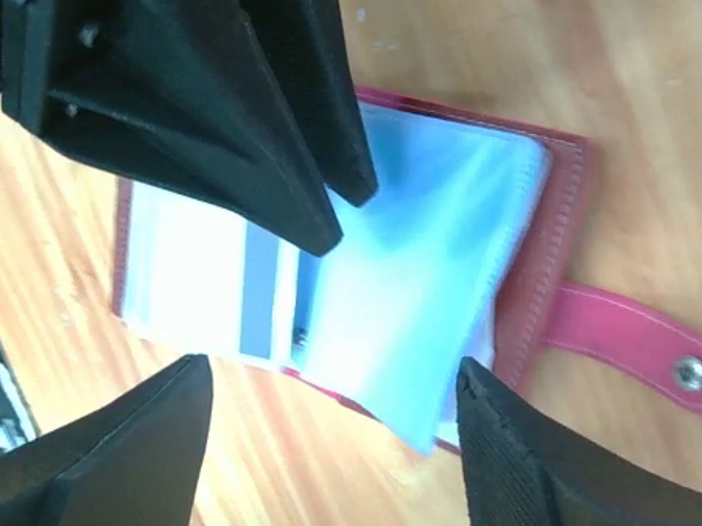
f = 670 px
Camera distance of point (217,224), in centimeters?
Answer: 22.7
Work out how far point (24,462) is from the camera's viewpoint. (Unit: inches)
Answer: 3.4
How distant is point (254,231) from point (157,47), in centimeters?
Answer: 8.8
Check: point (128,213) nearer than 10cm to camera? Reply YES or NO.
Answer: NO
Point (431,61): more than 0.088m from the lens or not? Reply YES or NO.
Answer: YES
